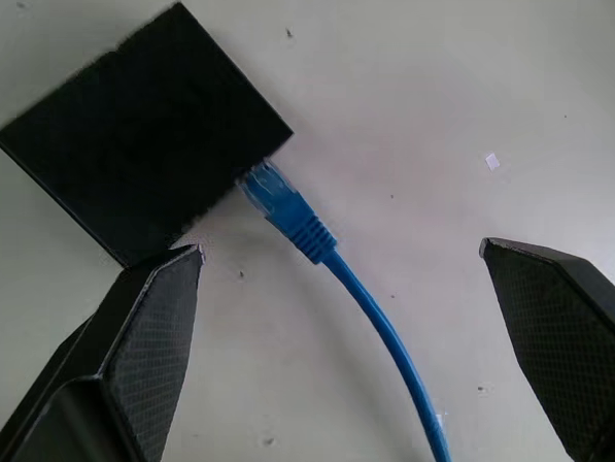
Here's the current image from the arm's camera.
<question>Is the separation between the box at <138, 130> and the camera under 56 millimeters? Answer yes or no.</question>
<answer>No</answer>
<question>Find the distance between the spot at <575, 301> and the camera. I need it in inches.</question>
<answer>2.7 inches</answer>
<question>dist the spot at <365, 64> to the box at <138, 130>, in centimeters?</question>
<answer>8.0 centimeters</answer>
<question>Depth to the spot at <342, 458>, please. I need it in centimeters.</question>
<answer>12.8 centimeters</answer>
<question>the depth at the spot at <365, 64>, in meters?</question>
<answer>0.140 meters</answer>
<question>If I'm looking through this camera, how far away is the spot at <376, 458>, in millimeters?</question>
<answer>130 millimeters</answer>
